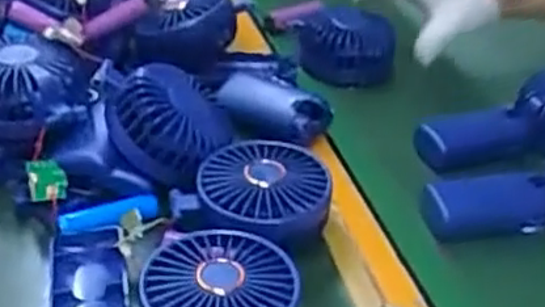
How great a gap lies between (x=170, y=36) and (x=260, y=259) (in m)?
0.285

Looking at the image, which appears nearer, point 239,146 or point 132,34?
point 239,146

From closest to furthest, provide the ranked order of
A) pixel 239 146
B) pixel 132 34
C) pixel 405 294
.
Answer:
pixel 405 294 → pixel 239 146 → pixel 132 34

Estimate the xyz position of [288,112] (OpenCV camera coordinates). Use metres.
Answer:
(0.013, -0.031, 0.631)

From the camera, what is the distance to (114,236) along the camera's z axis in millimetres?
522

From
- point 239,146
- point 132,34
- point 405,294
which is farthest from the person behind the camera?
point 132,34

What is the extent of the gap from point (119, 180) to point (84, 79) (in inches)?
3.18

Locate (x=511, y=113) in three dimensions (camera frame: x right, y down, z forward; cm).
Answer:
(19.9, -3.3, 67.7)

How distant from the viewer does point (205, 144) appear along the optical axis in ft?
1.865

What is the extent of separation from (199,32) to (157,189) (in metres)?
0.199

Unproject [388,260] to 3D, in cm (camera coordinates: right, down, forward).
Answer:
(7.7, 7.1, 53.6)

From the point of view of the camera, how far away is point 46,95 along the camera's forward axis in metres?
0.586

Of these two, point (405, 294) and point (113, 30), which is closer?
point (405, 294)

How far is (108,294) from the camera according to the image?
0.492 meters

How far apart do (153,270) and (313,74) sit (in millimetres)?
330

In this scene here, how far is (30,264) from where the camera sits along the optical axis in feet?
1.714

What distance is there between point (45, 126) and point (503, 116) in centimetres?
35.8

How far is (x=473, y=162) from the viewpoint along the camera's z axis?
660 mm

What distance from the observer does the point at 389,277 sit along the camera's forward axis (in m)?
0.521

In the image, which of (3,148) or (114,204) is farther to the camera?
(3,148)

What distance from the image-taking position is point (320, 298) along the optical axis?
51.1 centimetres

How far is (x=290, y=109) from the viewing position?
63.3 centimetres

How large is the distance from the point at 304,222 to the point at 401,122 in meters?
0.246
